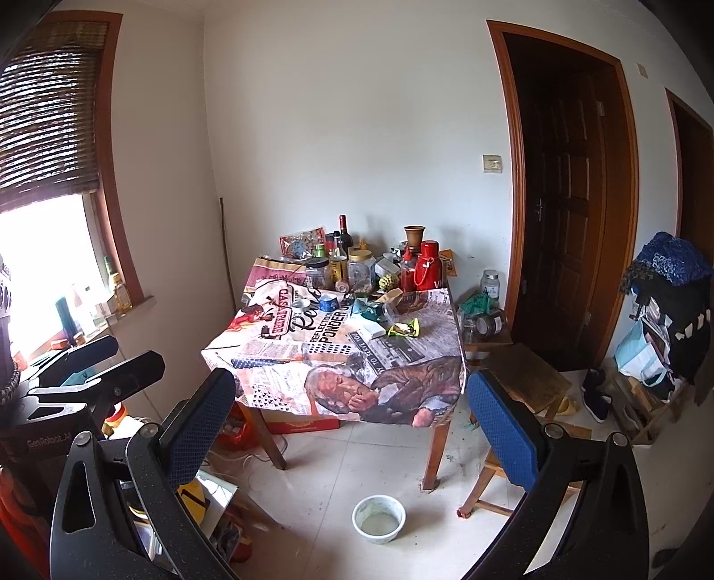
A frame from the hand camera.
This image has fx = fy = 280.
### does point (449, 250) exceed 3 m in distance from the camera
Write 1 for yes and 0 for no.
0

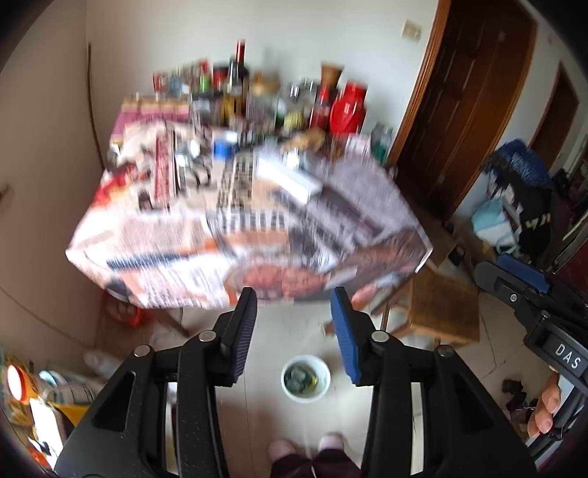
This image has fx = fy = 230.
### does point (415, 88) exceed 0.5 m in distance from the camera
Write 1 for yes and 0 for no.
1

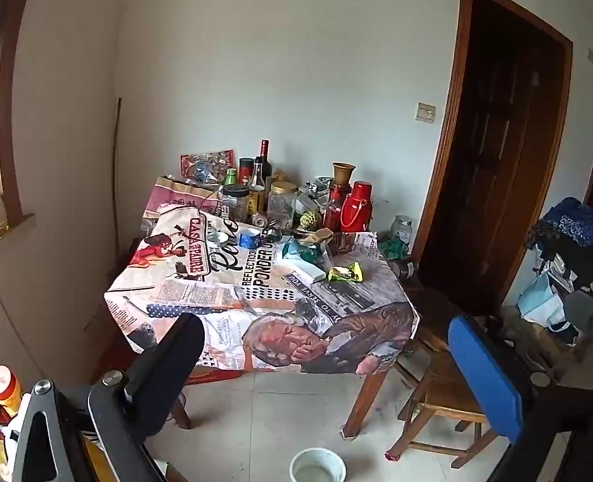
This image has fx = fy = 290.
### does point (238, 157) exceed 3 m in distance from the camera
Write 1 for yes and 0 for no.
0

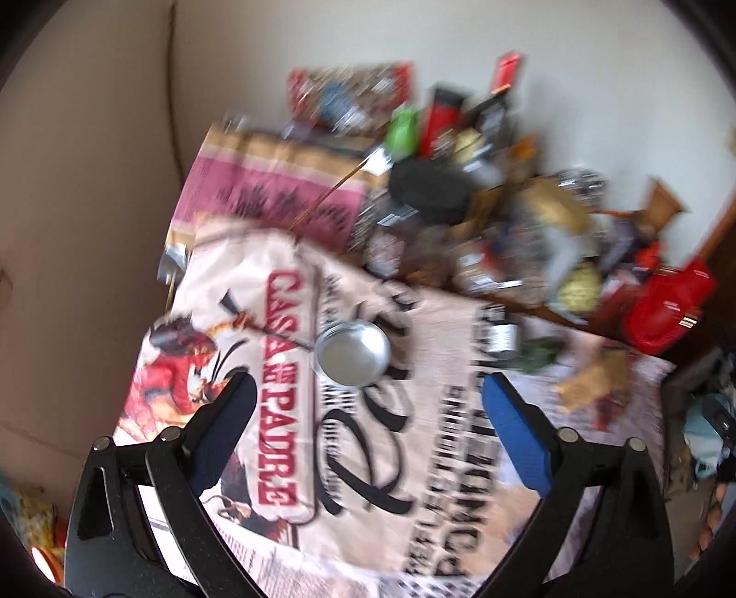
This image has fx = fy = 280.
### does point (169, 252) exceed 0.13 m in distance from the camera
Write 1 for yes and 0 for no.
1

